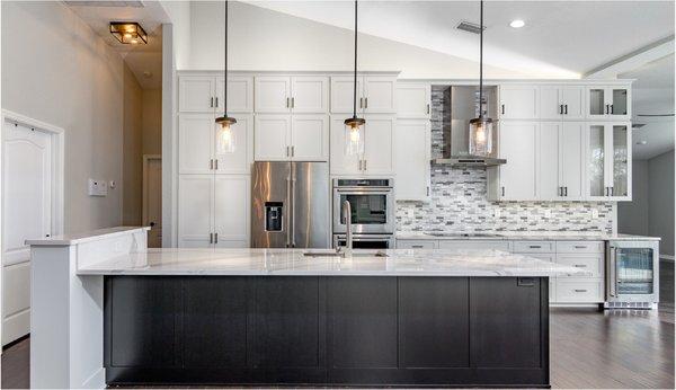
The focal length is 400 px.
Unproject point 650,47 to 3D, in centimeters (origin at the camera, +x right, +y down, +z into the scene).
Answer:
(350, -165, 446)

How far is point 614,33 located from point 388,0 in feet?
8.22

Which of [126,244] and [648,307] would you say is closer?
[126,244]

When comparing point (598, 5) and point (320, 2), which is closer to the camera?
point (598, 5)

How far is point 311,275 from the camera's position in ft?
8.43

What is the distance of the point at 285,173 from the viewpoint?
454cm

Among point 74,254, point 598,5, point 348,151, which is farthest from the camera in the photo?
point 598,5

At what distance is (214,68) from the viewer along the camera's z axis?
5.31m

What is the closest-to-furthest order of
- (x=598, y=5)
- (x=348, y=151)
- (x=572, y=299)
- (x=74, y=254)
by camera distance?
(x=74, y=254) < (x=348, y=151) < (x=598, y=5) < (x=572, y=299)

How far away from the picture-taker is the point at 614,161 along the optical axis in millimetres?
5012

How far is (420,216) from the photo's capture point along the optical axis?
5.30 m

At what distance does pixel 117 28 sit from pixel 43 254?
127 inches

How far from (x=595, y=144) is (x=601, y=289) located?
69.7 inches

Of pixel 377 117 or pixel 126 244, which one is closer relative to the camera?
pixel 126 244

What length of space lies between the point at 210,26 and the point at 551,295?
550 centimetres

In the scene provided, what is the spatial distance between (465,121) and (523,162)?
883mm

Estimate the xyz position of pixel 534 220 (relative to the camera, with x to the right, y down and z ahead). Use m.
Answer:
(2.61, 0.34, 5.30)

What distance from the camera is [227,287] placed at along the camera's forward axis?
2648mm

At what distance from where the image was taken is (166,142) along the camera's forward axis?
4566 mm

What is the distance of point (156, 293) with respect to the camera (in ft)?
8.66

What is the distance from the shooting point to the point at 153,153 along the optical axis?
629cm

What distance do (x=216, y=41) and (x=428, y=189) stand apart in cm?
342

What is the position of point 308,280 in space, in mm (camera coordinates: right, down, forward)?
(-198, 564, 2646)
